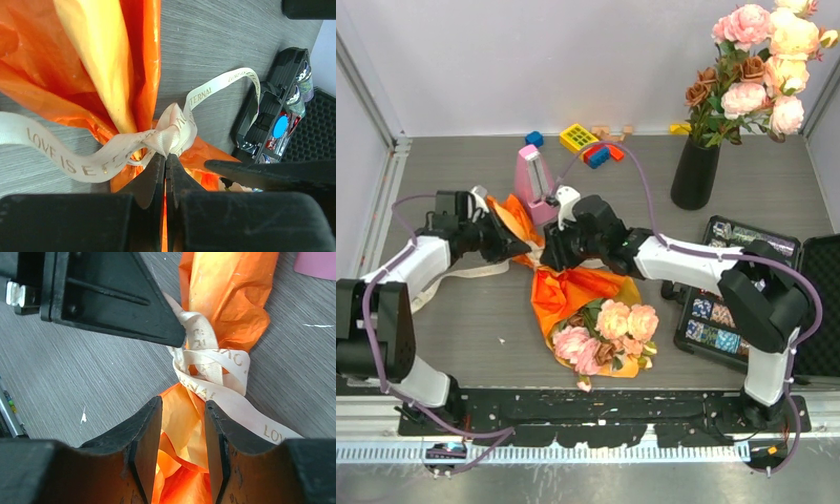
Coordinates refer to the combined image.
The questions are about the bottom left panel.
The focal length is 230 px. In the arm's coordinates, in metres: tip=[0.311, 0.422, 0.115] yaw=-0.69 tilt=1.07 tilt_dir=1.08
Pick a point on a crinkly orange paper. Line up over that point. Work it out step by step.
Crinkly orange paper: at (230, 299)
Where the gripper would land: (193, 405)
Offset right in the image ≈ 0.030 m
Offset up in the image ≈ 0.082 m
Image right, in the arm's axes = (cos(yaw), sin(yaw)) = (cos(-0.69), sin(-0.69)) = (0.771, -0.637)
Image up, in the arm's axes = (-sin(yaw), cos(yaw)) = (0.637, 0.771)
Move = offset right * image right + offset up * image up = 0.030 * (0.771, -0.637) + 0.082 * (0.637, 0.771) = (0.075, 0.044) m
Target = tip + move = (0.311, 0.422) + (0.075, 0.044) = (0.386, 0.466) m
Length of the move = sqrt(0.075^2 + 0.044^2) = 0.087 m
Lined up before the move (within 0.02 m)? 0.087 >= 0.02, so no
